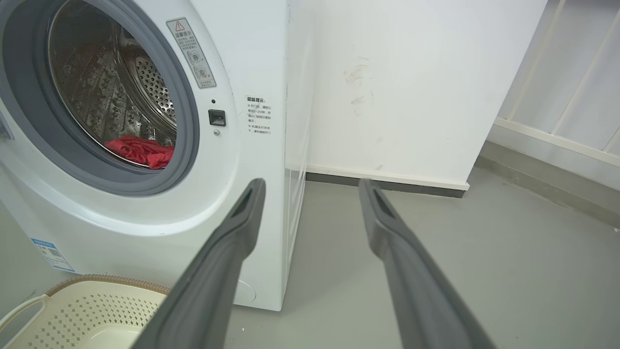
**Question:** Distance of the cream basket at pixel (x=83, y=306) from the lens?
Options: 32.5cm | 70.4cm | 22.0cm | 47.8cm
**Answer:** 47.8cm

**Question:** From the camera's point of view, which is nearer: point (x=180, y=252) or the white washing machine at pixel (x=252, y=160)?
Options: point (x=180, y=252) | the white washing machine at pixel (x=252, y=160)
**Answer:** the white washing machine at pixel (x=252, y=160)

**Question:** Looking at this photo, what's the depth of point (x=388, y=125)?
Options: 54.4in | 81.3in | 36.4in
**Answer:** 36.4in

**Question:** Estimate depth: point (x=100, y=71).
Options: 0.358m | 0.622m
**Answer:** 0.622m

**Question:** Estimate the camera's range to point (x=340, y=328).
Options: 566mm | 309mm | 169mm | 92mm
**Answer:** 566mm

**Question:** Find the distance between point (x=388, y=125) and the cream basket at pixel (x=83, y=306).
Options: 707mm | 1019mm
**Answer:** 1019mm

